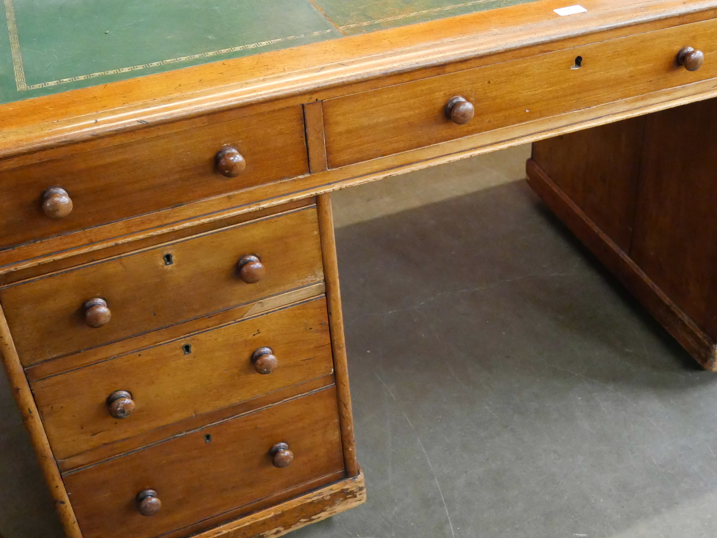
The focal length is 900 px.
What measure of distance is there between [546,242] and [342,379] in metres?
1.07

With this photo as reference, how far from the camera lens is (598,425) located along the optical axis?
1.94m

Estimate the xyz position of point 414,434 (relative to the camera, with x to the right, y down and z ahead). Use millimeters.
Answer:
(124, 358, 1965)

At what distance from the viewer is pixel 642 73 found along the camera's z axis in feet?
4.80

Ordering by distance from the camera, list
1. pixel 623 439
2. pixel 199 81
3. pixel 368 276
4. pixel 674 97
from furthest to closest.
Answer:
pixel 368 276 → pixel 623 439 → pixel 674 97 → pixel 199 81

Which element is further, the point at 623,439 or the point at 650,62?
the point at 623,439

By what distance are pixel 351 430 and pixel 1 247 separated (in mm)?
721

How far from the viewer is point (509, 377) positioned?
208cm

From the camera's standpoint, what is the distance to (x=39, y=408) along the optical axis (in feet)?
4.65

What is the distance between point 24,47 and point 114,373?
508 millimetres

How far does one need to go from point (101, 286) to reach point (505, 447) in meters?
0.95

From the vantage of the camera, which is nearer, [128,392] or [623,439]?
[128,392]

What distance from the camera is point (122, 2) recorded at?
1.51 metres

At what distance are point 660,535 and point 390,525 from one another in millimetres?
523

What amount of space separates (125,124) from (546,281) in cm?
142

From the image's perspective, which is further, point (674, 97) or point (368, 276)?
point (368, 276)

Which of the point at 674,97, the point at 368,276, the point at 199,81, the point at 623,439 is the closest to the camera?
the point at 199,81

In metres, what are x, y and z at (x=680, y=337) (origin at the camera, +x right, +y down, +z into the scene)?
(0.77, 0.16, 2.09)

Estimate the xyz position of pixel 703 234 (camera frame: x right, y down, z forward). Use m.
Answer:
(0.76, -0.07, 1.93)

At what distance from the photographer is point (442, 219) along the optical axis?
8.59ft

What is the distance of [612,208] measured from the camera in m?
2.27

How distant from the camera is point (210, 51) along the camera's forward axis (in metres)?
1.33

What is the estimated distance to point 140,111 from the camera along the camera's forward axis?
1206 millimetres
